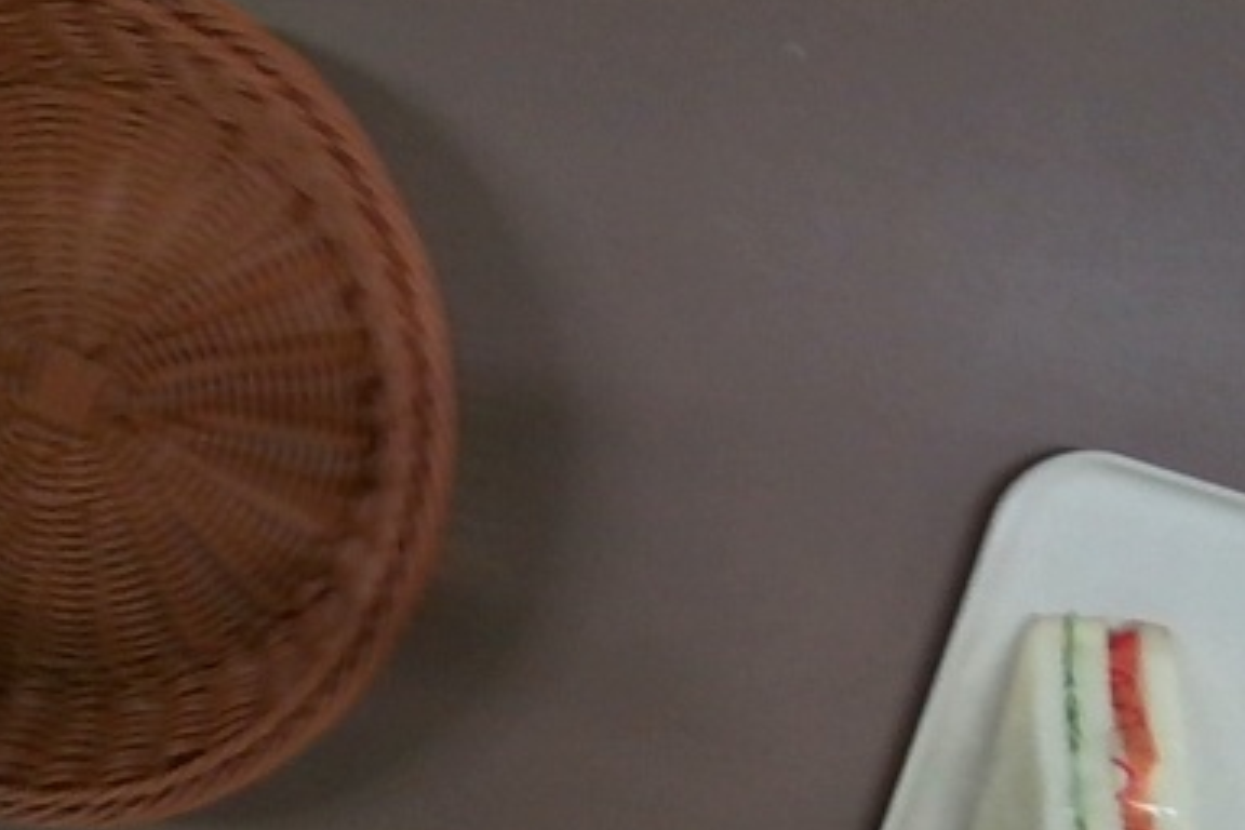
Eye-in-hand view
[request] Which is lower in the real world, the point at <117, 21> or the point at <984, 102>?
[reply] It's the point at <984, 102>.
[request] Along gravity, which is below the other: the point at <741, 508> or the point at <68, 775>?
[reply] The point at <741, 508> is lower.
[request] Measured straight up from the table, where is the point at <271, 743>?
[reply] It's 5.4 cm up.
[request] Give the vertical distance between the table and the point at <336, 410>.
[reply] Its height is 1.6 cm.
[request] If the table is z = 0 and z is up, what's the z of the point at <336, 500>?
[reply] Its height is 1.5 cm.
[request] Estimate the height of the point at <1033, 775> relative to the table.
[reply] Its height is 3.3 cm.
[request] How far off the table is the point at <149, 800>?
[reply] It's 5.5 cm up.
